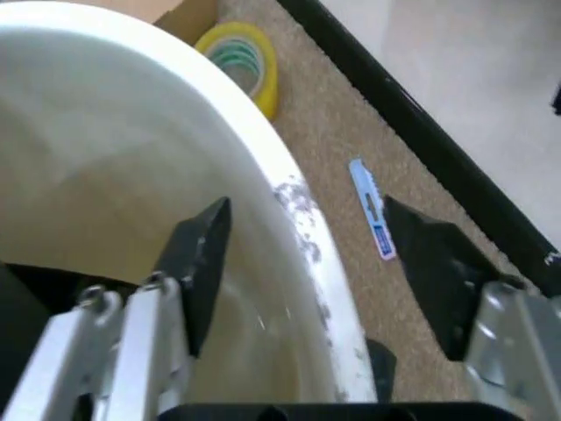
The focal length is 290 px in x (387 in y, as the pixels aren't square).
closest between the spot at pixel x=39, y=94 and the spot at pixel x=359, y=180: The spot at pixel x=39, y=94.
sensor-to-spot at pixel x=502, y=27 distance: 24 cm.
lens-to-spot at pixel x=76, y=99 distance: 15 cm.
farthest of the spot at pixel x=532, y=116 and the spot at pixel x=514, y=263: The spot at pixel x=514, y=263.
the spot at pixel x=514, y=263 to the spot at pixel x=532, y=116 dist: 15 cm.
